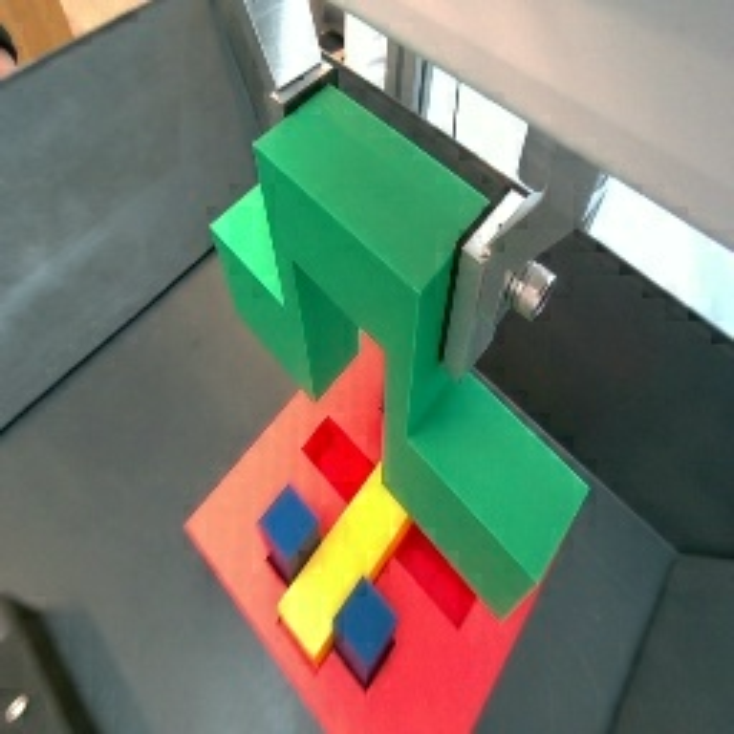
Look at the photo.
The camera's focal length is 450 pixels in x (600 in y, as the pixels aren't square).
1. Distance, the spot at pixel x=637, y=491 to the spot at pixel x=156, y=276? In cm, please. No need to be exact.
53 centimetres
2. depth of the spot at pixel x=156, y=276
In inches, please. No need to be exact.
20 inches
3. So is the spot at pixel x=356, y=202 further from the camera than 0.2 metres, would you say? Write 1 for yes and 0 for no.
0
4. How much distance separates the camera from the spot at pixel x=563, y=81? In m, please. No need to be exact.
0.07 metres
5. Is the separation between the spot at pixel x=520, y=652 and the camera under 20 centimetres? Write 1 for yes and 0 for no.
0
